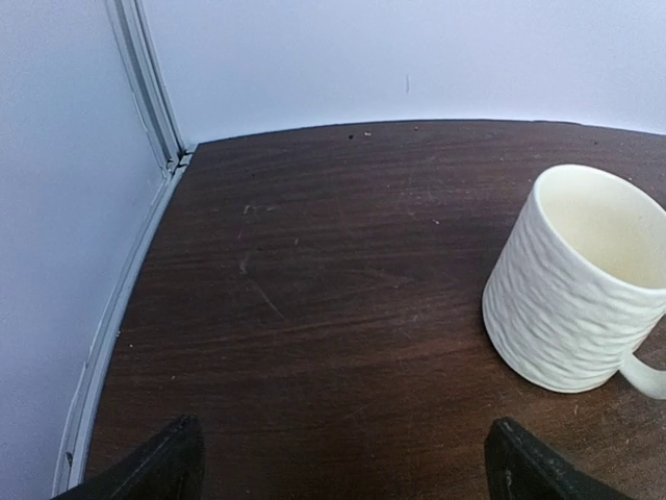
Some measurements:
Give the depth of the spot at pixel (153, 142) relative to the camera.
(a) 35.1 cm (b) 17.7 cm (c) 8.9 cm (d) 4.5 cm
(a)

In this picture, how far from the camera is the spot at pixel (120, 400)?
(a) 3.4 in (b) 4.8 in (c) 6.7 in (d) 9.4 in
(c)

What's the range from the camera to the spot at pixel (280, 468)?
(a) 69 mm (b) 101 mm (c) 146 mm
(c)

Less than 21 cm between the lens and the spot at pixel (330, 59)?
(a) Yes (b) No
(b)

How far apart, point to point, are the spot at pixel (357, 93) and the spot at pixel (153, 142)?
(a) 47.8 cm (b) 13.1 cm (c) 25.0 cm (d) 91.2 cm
(c)

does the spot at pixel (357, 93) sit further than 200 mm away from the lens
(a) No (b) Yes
(b)

